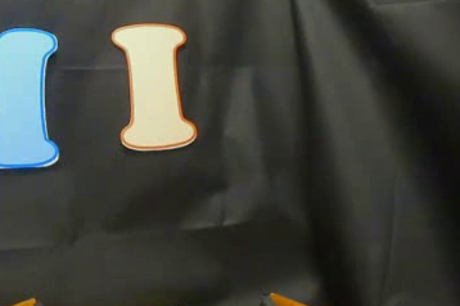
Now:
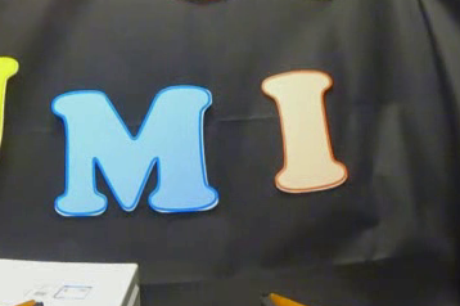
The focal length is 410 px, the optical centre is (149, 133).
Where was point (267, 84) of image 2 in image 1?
[118, 34]
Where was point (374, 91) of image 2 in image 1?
[229, 53]
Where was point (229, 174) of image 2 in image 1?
[70, 127]
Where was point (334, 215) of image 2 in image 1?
[183, 177]
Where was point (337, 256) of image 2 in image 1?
[185, 221]
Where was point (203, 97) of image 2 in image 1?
[48, 42]
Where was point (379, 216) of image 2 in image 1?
[229, 180]
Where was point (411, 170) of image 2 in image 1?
[263, 134]
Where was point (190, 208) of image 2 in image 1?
[28, 165]
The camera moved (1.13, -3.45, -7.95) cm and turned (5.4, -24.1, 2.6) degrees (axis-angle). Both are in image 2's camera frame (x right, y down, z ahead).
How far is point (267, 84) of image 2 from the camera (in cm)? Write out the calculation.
Match in image 1: (118, 34)
Lens distortion: too large to triangulate
Depth by eye ≈ 90.6 cm
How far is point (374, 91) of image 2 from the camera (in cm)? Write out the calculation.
Match in image 1: (229, 53)
Lens distortion: too large to triangulate
Depth by eye ≈ 87.9 cm
